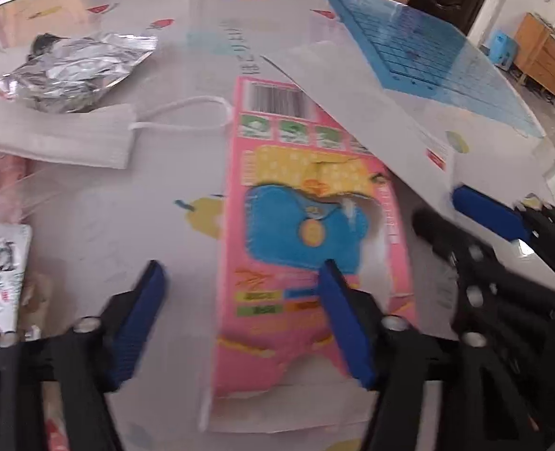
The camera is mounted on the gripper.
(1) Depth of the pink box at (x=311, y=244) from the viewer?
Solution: 0.122 m
